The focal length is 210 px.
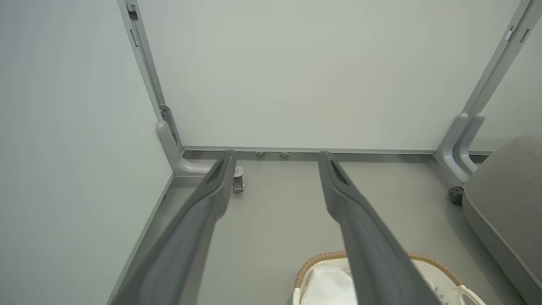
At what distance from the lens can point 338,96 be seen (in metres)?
0.620

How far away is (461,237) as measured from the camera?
0.564 m

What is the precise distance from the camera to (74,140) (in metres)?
0.295

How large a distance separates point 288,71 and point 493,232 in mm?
646

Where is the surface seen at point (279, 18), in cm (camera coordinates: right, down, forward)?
(2.0, -30.9, 49.5)

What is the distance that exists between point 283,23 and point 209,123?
1.199ft

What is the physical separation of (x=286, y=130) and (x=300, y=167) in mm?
171

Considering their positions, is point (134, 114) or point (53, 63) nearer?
point (53, 63)

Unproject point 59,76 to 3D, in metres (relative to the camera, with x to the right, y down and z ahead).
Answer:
(-0.291, -0.096, 0.266)

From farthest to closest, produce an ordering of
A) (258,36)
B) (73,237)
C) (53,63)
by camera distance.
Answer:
(258,36) > (73,237) > (53,63)

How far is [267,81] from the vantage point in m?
0.590

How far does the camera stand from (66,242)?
281 millimetres

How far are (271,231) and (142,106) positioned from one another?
0.452 metres

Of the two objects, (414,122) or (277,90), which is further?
(414,122)

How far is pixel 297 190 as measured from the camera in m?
0.687

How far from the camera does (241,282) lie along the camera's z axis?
0.470m

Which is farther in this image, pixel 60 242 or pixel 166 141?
pixel 166 141

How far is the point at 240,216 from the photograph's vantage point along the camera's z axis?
606 millimetres

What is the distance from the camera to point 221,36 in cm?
51.7

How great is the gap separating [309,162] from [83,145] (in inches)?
26.05

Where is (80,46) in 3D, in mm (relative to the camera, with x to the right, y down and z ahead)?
(-290, -151, 297)

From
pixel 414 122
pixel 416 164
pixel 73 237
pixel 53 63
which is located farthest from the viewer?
pixel 416 164

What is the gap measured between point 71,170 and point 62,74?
0.138m
